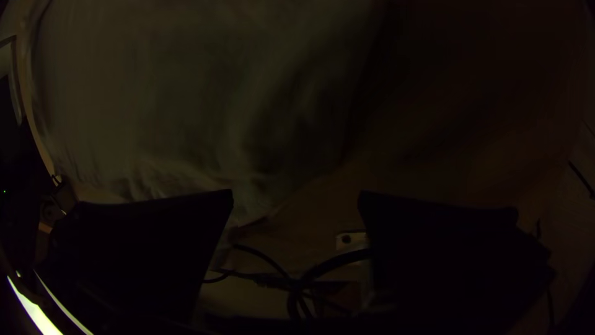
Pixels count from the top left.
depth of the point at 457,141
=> 10.5 cm
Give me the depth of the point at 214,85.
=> 11.1 cm
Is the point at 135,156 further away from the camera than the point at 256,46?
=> Yes
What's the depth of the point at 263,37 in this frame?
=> 9.5 cm
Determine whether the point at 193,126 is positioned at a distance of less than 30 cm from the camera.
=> Yes
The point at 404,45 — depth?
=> 8.7 cm
